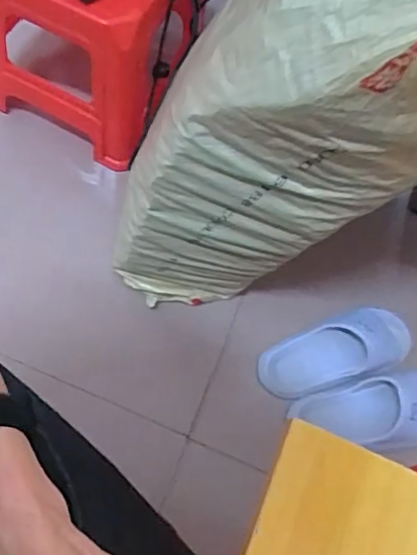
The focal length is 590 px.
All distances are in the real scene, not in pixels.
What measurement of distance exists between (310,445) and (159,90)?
2.343 feet

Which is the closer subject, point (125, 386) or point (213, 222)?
point (213, 222)

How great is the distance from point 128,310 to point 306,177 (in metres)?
0.38

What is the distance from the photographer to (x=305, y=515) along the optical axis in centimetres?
33.5

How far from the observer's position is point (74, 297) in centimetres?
87.7

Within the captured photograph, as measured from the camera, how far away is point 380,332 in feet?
2.96

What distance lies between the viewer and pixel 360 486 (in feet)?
1.13

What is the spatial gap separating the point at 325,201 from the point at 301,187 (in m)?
0.03

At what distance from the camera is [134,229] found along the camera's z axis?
0.78 meters

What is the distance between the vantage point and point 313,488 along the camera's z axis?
13.39 inches

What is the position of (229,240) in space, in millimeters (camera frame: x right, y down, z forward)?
(21, -46, 742)

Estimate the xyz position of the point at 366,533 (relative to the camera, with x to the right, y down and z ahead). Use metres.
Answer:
(0.082, 0.139, 0.336)

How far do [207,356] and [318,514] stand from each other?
20.21 inches

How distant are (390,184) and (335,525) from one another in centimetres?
35.6

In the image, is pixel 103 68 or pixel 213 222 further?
pixel 103 68

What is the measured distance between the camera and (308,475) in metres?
0.34

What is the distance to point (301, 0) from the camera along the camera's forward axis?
48.6 centimetres

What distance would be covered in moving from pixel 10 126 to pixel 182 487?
2.146 feet

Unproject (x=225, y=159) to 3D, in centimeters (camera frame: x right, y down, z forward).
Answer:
(1.4, -12.1, 61.7)

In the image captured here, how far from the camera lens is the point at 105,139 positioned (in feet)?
3.03
